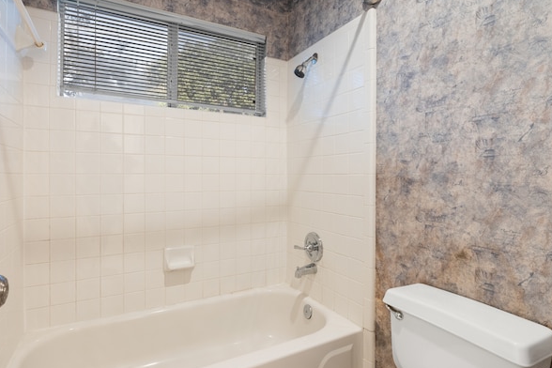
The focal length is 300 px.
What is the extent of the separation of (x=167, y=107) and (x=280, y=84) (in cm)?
81

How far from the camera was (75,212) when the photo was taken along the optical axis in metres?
1.63

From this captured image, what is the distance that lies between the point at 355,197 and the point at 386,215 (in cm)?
21

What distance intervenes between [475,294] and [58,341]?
1943 mm

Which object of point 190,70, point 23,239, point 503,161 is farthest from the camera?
point 190,70

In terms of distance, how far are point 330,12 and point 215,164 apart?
116 centimetres

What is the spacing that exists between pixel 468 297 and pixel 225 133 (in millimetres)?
1554

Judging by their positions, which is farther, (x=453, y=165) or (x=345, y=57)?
(x=345, y=57)

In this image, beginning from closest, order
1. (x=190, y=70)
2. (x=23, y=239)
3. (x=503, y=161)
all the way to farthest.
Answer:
(x=503, y=161), (x=23, y=239), (x=190, y=70)

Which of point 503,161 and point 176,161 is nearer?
point 503,161

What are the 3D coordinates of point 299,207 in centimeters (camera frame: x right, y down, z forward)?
(16, 16, 211)

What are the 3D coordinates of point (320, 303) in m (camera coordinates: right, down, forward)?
(0.27, 0.73, 1.88)

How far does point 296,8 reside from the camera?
214 centimetres

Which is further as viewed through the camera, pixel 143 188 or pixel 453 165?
pixel 143 188

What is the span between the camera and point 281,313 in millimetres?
2068

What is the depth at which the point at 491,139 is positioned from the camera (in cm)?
109

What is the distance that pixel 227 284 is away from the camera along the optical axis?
80.8 inches

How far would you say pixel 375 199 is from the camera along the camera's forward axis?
1.55 m

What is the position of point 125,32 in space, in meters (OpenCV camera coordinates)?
(-0.89, -0.89, 1.77)

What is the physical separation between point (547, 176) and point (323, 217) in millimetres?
1103

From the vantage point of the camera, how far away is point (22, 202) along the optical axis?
59.1 inches

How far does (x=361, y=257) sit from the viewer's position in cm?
161

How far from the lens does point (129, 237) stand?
5.77 feet
